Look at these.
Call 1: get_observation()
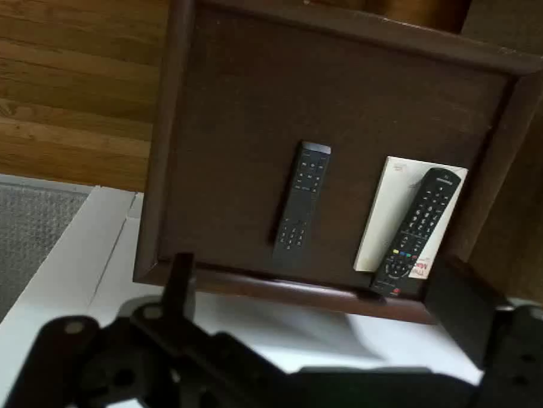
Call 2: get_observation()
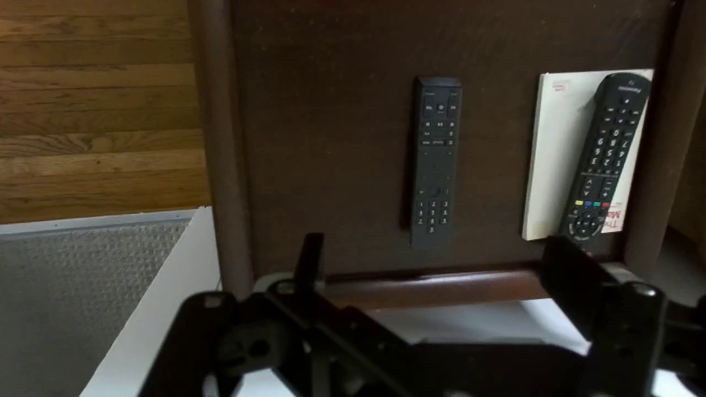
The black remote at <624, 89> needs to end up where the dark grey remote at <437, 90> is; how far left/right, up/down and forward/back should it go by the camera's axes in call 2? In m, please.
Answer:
left 0.186 / down 0.004 / back 0.011
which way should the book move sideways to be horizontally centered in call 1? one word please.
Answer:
left
